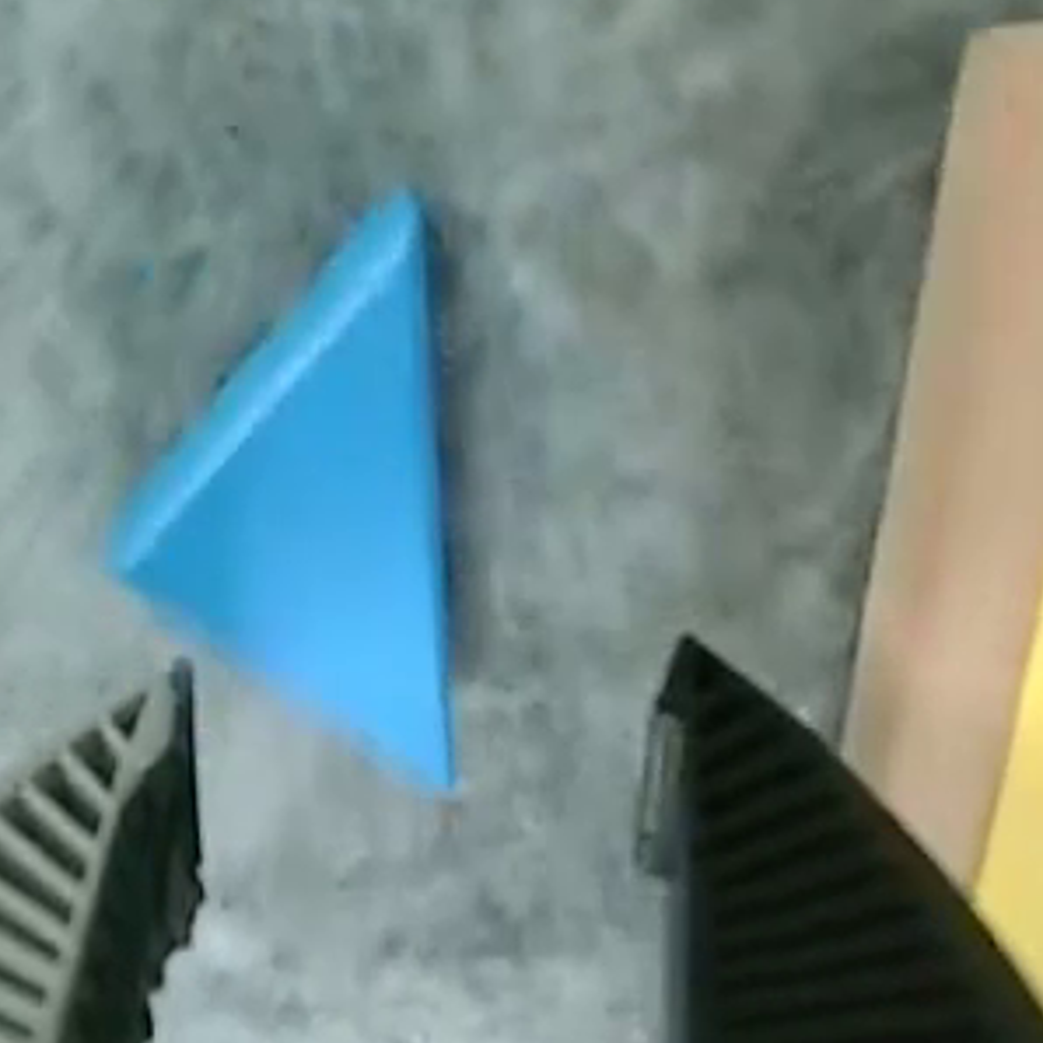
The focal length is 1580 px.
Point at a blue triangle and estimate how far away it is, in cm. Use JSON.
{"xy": [313, 509], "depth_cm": 11.9}
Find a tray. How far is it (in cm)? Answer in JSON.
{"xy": [974, 365], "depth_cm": 11.4}
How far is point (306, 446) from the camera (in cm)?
11.6
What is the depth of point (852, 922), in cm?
9.5
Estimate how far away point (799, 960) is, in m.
0.092
